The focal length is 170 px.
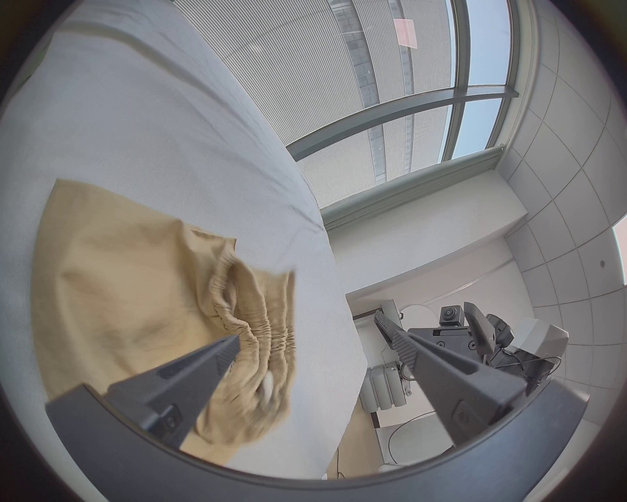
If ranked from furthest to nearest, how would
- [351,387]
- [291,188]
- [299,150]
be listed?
[299,150] → [291,188] → [351,387]

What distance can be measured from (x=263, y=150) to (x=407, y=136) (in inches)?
53.42

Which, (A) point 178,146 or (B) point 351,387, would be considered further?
(B) point 351,387

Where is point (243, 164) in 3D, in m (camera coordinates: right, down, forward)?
(-0.177, -0.219, 0.381)

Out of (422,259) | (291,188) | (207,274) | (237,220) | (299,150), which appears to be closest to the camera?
(207,274)

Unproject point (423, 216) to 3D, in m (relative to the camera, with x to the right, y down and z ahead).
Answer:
(1.279, -0.409, 1.739)

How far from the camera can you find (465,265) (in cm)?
192.6

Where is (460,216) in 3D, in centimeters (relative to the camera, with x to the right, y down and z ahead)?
(173.4, -40.6, 158.2)

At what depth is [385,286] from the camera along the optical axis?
2.112 metres

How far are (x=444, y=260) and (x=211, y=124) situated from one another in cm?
254.6

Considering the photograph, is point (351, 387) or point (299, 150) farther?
point (299, 150)

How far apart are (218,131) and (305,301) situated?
473 mm

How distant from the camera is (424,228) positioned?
1.708 m

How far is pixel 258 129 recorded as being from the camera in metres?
0.618

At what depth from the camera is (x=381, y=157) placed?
4.485 feet

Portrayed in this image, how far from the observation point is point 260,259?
1.052ft

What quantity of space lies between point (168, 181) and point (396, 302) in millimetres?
2573

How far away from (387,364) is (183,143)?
2.629 m

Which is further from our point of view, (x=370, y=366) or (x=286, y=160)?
(x=370, y=366)

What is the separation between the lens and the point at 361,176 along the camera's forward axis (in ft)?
5.023

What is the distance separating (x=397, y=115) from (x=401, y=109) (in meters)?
0.051

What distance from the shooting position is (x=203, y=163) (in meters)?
0.243

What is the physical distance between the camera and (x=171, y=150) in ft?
0.591
